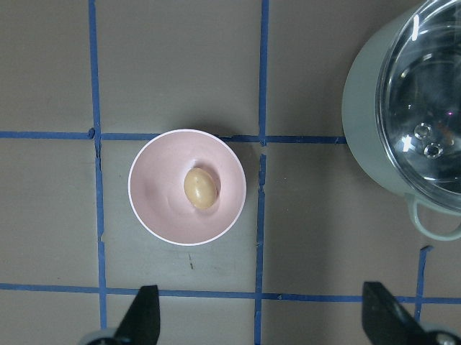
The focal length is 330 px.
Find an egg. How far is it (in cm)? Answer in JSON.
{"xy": [200, 190], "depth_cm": 44.9}
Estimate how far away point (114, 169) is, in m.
0.491
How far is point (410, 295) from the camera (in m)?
0.498
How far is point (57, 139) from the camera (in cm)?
48.7
